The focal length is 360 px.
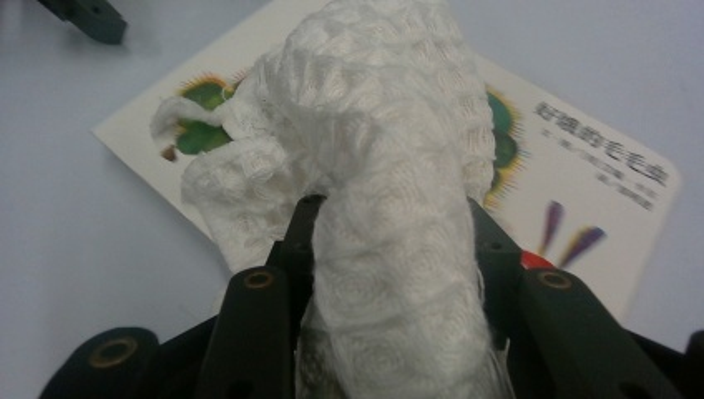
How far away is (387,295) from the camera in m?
0.06

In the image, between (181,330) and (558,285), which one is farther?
(181,330)

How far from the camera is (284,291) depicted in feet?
0.22

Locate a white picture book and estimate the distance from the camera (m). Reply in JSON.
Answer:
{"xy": [581, 192], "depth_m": 0.125}

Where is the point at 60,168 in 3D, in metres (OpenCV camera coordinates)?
(-0.115, -0.012, 0.142)

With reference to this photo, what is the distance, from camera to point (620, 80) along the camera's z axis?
0.541 ft

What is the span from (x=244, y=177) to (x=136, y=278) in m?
0.06

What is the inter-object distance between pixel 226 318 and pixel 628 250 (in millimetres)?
125

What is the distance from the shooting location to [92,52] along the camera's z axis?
172mm

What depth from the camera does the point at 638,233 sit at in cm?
11.9

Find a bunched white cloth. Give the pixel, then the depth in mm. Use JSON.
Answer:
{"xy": [372, 167], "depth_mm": 70}

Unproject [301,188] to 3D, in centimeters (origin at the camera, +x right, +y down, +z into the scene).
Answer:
(-1.4, -0.3, 10.0)

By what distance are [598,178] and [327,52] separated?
4.20 inches

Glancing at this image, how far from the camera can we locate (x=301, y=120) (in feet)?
0.29

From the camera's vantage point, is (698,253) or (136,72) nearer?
(698,253)

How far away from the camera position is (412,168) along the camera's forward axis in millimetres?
69

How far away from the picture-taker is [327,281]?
0.223ft

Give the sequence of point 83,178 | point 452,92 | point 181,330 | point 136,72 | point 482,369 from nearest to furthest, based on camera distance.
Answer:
point 482,369
point 452,92
point 181,330
point 83,178
point 136,72

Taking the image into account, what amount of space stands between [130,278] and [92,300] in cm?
1.3
